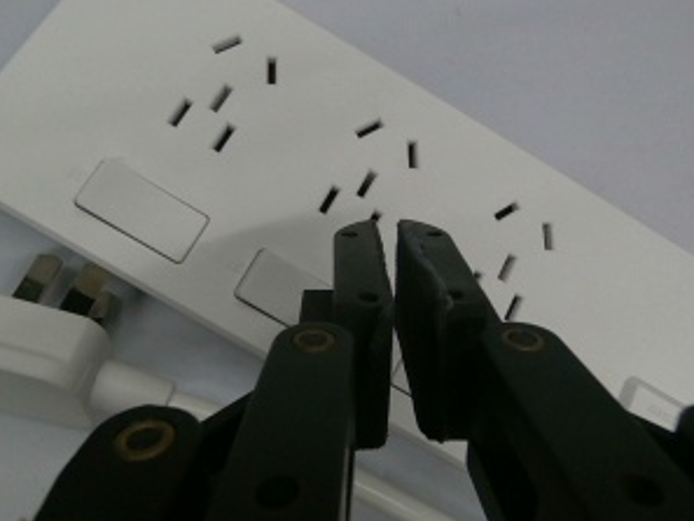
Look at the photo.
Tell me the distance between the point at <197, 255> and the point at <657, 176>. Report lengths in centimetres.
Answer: 15.9
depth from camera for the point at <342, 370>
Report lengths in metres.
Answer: 0.065
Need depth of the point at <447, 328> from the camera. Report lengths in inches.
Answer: 2.9
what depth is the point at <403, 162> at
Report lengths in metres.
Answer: 0.138
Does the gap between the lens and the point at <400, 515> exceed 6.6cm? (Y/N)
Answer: Y
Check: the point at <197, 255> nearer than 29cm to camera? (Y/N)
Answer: Y
